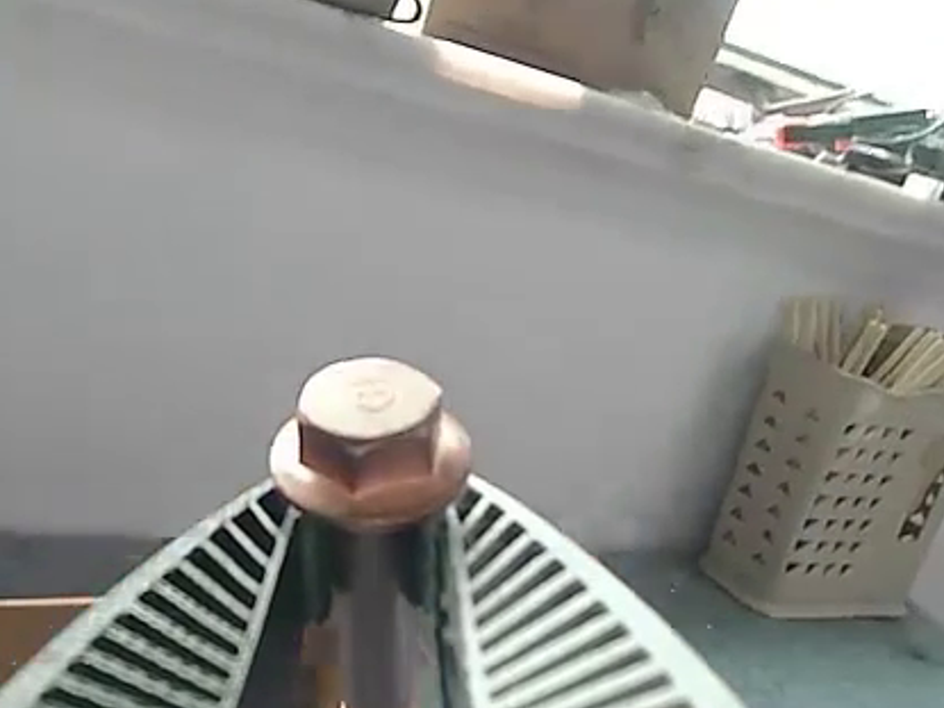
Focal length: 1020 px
Is the perforated basket at (847,476) broader than 30 cm?
=> no
To reach the perforated basket at (847,476), which way would the copper bolt need to slide across the image, right or left?
=> right
To get to the perforated basket at (847,476), which way along the depth axis does the copper bolt move, closer to the camera or farther from it?
=> farther
